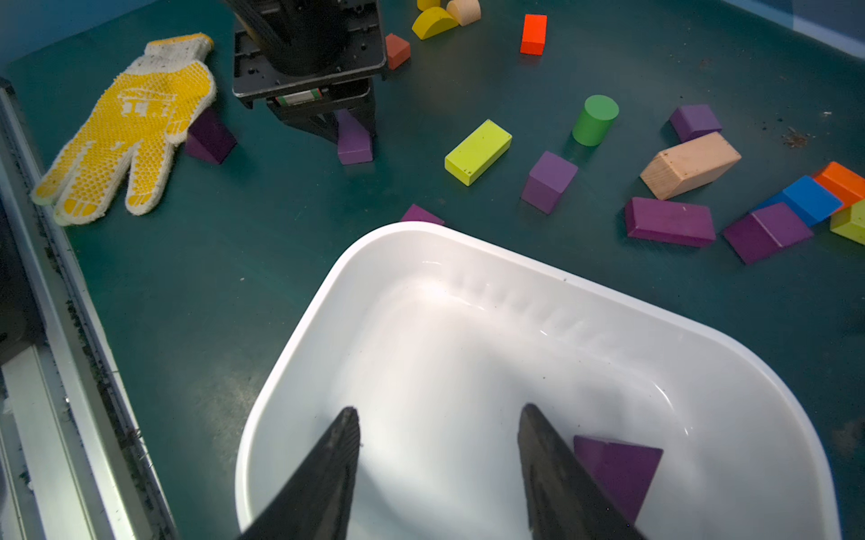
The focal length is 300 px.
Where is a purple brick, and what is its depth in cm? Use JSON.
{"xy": [208, 138], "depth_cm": 28.0}
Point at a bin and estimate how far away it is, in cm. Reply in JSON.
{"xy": [421, 233], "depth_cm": 18.7}
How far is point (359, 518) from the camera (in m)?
0.176
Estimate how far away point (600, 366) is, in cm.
20.9
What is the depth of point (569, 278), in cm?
16.7
